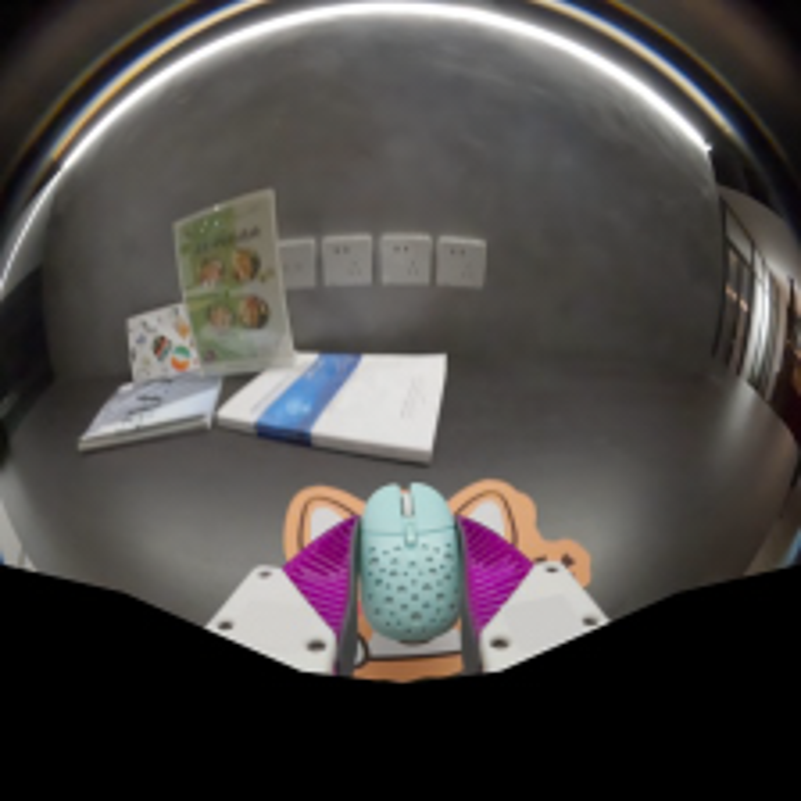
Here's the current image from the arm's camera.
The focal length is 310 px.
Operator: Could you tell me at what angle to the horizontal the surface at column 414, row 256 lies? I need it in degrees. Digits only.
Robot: 89
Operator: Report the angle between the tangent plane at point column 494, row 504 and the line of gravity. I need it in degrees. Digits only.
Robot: 88
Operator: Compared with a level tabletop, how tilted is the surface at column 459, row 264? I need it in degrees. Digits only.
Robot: 88
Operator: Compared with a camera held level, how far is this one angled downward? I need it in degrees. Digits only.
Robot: 30
